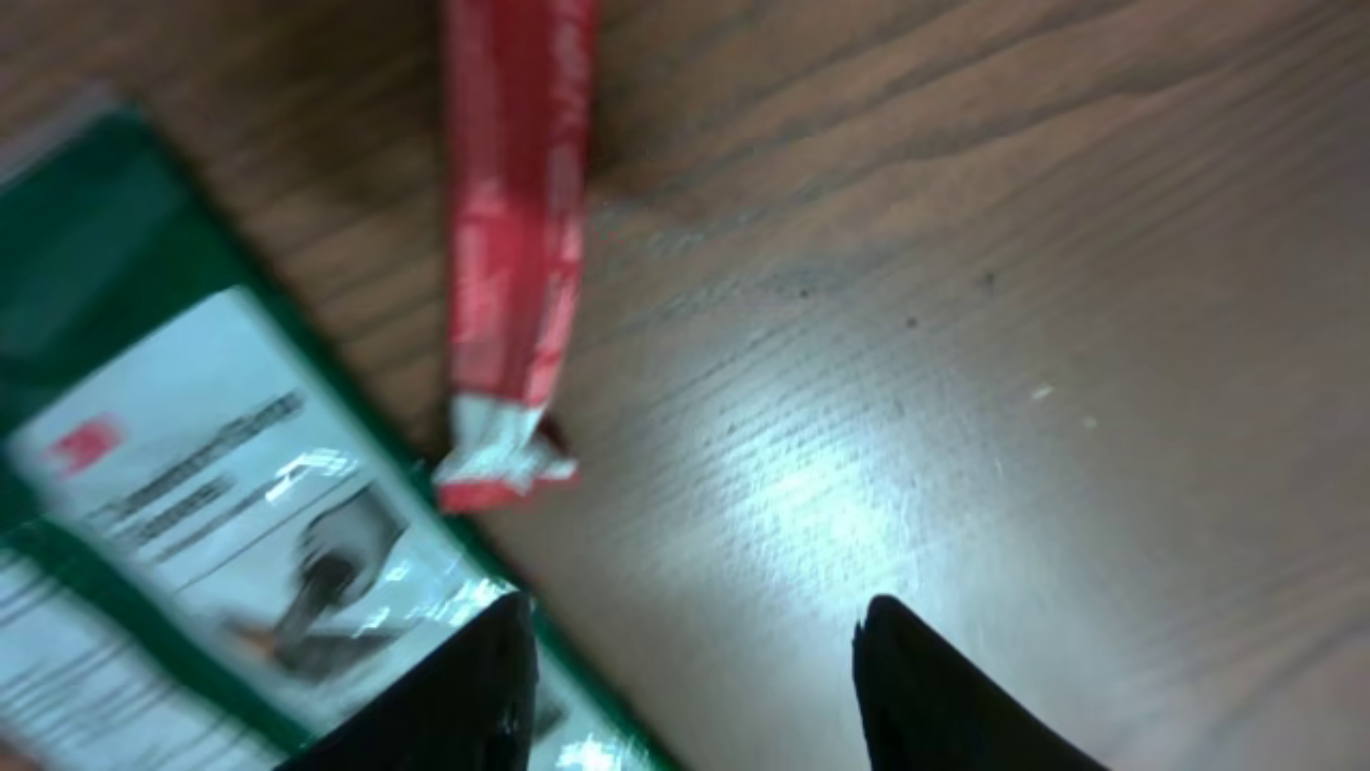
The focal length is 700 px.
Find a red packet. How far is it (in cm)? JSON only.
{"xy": [521, 41], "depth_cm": 14.3}
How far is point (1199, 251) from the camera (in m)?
0.173
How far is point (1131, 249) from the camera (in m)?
0.171
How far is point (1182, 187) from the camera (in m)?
0.167
